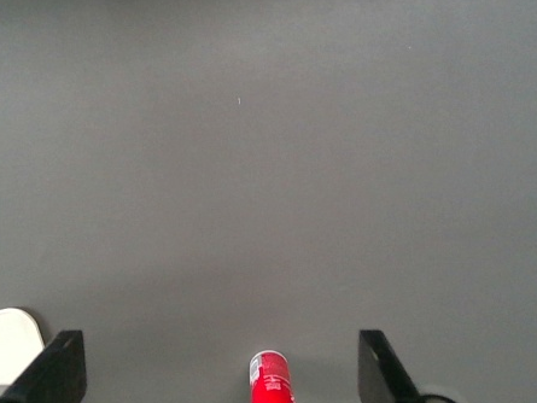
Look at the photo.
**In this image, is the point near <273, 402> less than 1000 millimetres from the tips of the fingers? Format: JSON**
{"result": true}

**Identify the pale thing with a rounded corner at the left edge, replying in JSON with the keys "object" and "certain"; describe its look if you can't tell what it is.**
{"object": "a smooth, cream-white object with a rounded corner, partly out of view", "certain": false}

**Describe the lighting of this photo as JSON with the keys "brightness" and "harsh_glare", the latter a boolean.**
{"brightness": "dim", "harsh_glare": false}

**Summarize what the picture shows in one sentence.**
A mostly bare grey surface is seen from above, with a red cylindrical object between two black gripper fingers at the bottom and part of a pale, rounded object at the lower left.

